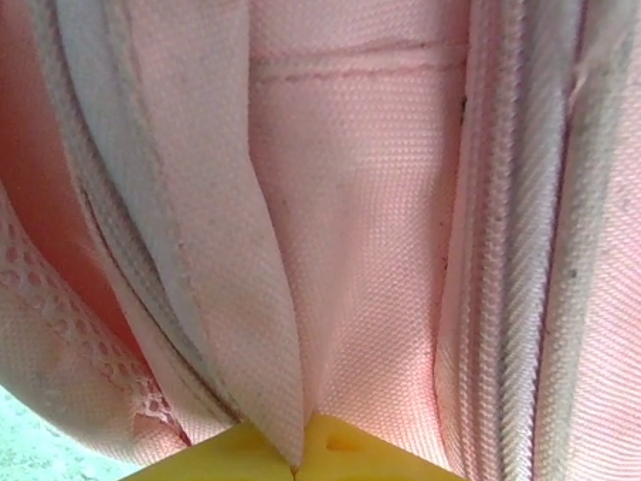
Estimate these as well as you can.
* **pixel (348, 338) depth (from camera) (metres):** 0.090
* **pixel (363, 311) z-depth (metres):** 0.089
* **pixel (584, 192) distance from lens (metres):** 0.075
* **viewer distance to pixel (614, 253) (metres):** 0.080
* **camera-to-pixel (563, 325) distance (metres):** 0.083
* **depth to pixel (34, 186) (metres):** 0.084
